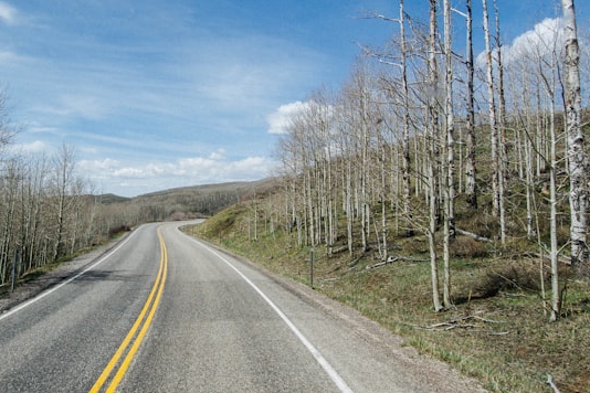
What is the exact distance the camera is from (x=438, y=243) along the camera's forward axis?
18.7 meters

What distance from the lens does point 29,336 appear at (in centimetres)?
804

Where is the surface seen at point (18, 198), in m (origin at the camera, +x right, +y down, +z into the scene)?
(-25.05, 0.26, 36.57)

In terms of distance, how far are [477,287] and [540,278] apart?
204 centimetres

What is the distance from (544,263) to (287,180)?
25301 millimetres

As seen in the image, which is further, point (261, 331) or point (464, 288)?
point (464, 288)

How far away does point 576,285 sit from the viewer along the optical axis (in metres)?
11.2

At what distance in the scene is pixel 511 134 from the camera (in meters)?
39.7

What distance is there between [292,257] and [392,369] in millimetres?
21602

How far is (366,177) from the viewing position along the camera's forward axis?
23.7 m

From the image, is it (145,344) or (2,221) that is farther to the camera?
(2,221)

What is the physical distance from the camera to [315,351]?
26.6 feet

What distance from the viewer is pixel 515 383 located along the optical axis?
7.03 metres

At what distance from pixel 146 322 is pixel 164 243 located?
33.3m

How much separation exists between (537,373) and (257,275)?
13.9 meters

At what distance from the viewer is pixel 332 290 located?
16721 millimetres

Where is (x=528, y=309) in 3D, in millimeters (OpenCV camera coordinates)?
(4593, 2306, 10766)

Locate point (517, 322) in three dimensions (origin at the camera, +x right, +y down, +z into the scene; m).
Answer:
(4.14, 2.44, 10.16)

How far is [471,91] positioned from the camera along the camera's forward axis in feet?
65.4

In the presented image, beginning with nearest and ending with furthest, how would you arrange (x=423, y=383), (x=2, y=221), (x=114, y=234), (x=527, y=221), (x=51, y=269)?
(x=423, y=383) < (x=527, y=221) < (x=51, y=269) < (x=2, y=221) < (x=114, y=234)

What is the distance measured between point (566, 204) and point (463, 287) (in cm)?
900

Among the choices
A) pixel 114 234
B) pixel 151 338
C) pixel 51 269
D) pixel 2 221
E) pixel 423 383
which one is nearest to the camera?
pixel 423 383

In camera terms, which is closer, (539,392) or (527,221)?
(539,392)
